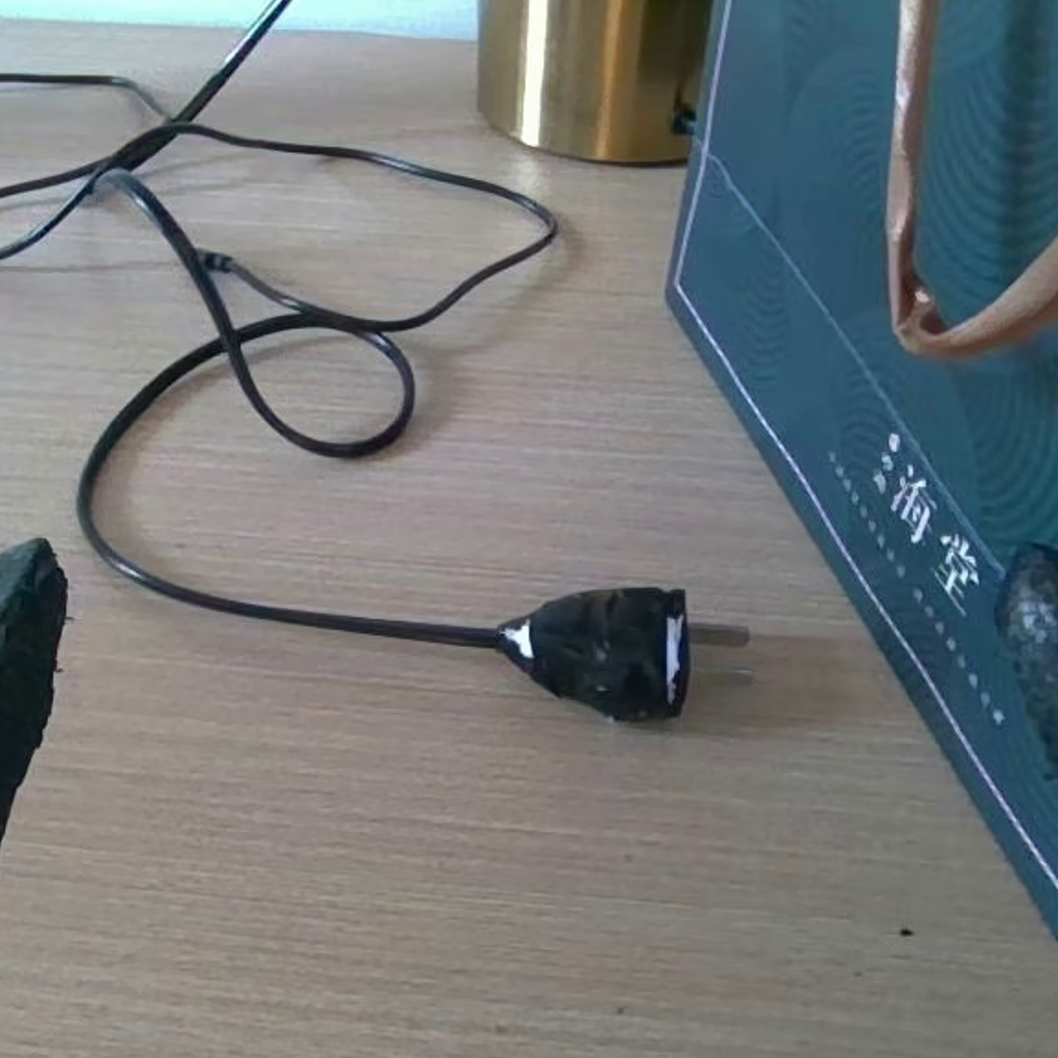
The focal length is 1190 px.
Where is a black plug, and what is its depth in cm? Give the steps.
Pixel: (603, 641)
Edge pixels: (623, 588), (623, 720)
Size in the image = 720 − 588 = 132 px
True size ≈ 3.2 cm
Distance = focal length × true size / size in the image = 1190 × 3.2 / 132 = 28.8 cm
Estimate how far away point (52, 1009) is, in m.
0.237
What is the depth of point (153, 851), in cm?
26.3
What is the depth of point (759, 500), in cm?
34.3
